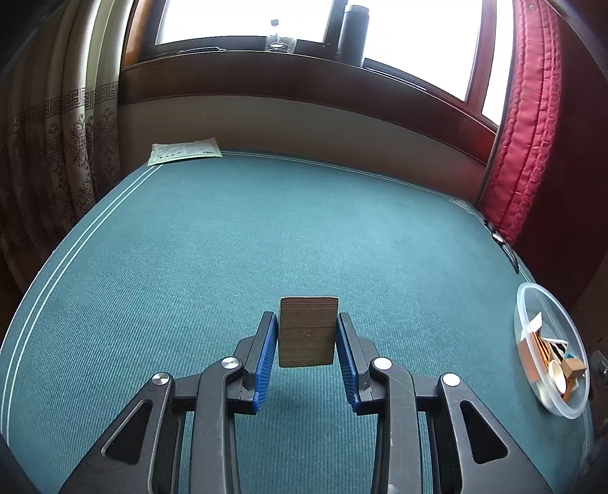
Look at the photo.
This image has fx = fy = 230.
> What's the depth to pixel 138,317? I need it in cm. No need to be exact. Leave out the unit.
14
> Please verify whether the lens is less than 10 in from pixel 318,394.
Yes.
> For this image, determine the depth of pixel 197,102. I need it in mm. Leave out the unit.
420
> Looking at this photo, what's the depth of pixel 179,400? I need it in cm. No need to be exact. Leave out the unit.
6
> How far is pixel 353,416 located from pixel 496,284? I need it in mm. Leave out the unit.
304
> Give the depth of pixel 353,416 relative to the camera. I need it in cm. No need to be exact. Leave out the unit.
12
